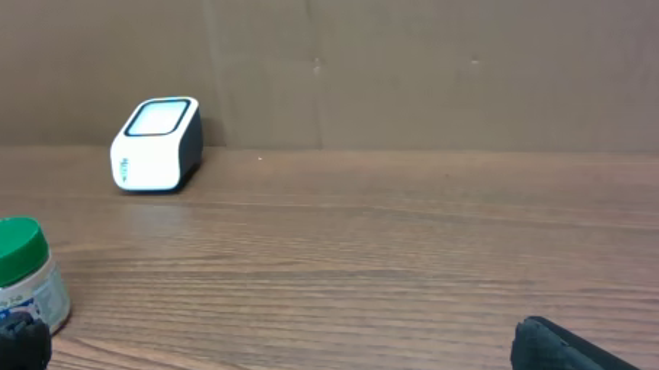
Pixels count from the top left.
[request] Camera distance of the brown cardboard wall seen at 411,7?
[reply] About 0.548 m from the camera.
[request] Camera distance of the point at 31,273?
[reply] About 0.329 m from the camera.
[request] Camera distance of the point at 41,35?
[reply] About 0.683 m from the camera.
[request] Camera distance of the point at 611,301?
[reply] About 0.364 m from the camera.
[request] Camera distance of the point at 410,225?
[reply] About 0.469 m from the camera.
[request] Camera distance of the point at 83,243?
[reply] About 0.479 m from the camera.
